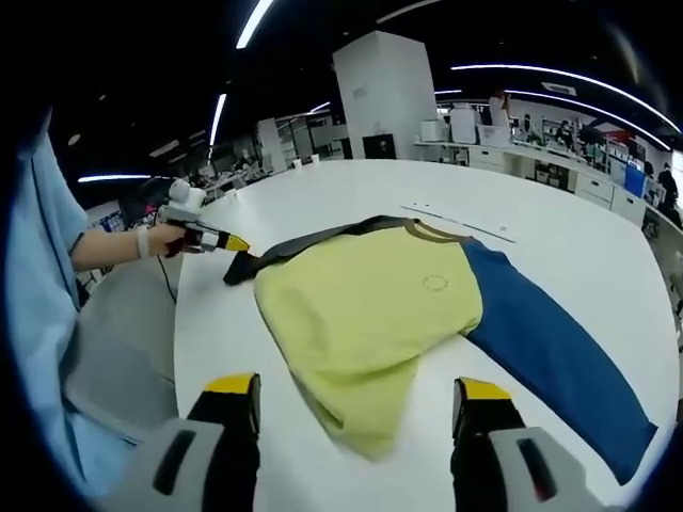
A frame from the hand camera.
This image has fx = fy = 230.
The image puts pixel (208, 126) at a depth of 3807 millimetres.
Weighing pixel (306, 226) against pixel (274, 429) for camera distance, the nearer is pixel (274, 429).
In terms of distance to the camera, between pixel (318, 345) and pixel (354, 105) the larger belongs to pixel (354, 105).
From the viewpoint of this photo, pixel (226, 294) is 352 millimetres away.
